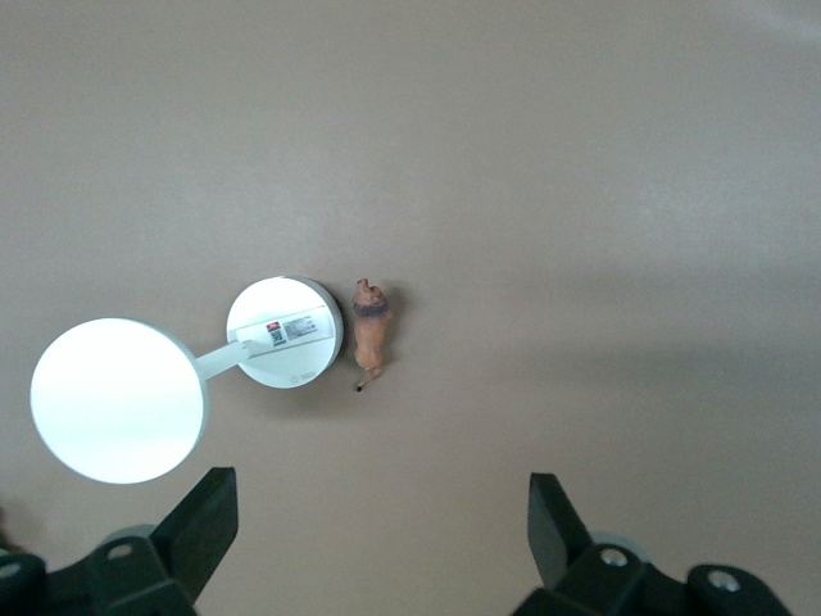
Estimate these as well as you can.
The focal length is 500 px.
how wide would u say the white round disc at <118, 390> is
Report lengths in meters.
0.118
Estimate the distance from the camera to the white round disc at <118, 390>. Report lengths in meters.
0.338
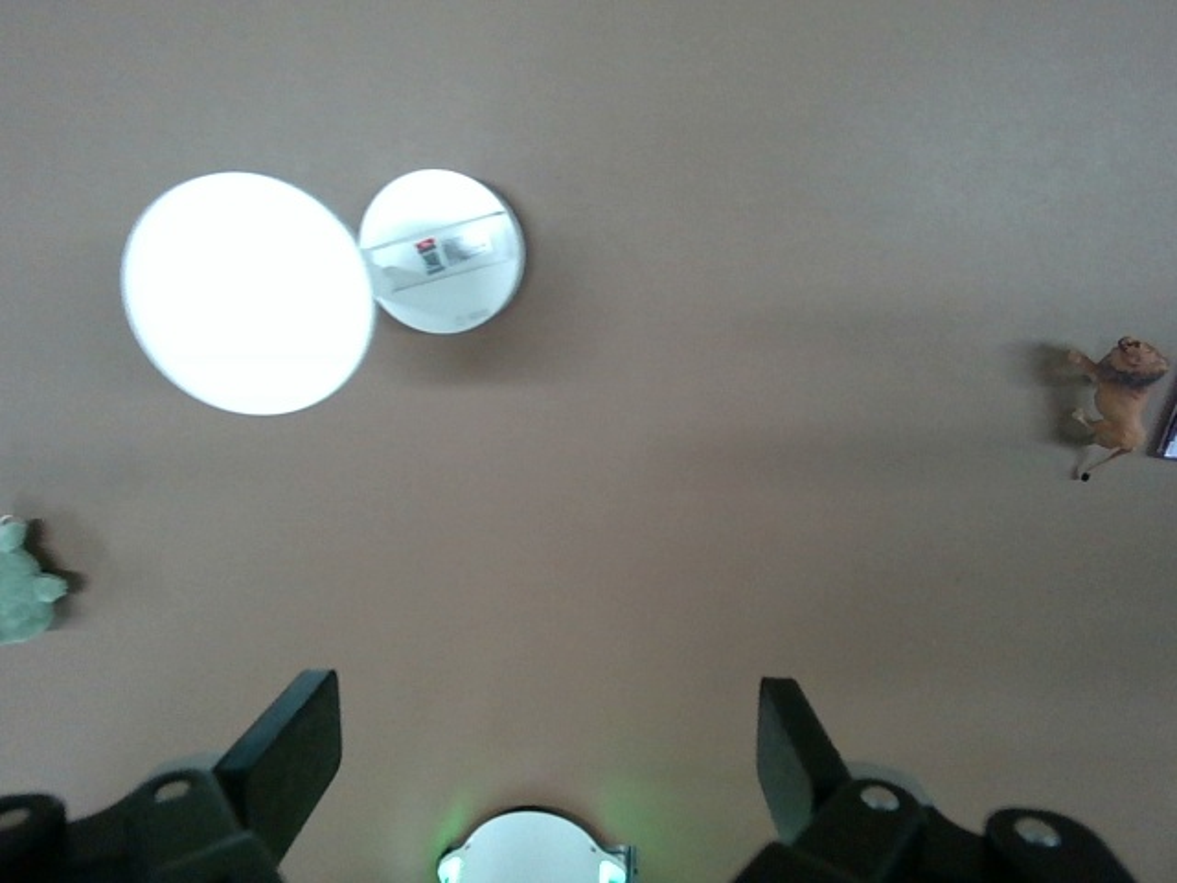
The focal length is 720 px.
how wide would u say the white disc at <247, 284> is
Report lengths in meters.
0.117
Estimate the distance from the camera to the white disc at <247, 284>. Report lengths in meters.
0.345
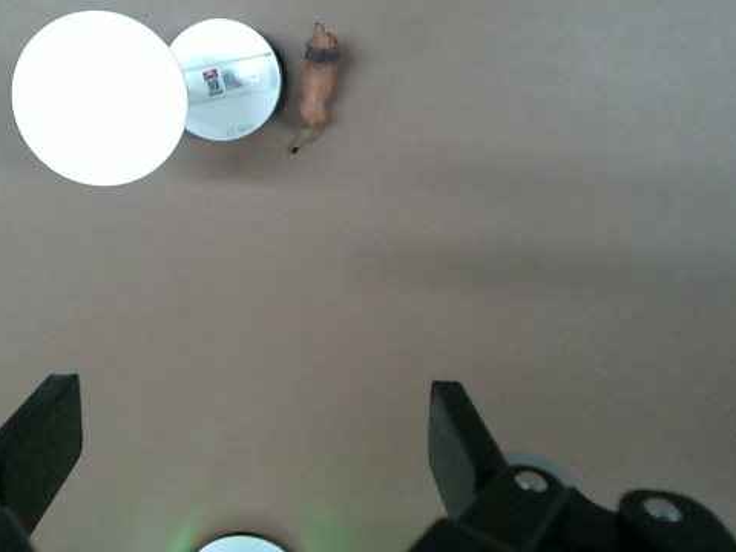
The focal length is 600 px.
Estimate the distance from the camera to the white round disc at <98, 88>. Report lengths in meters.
0.399
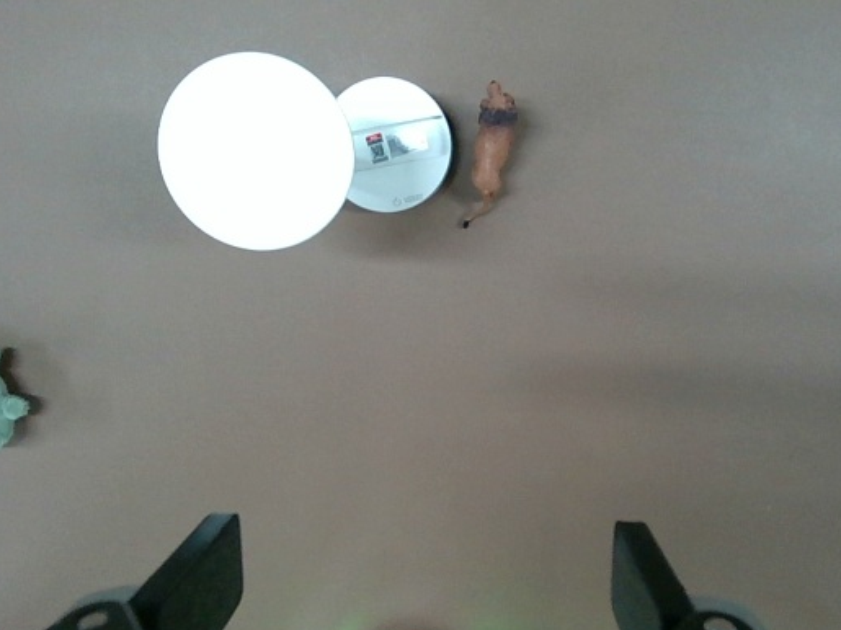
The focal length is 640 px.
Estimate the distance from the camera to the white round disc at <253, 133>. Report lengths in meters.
0.381
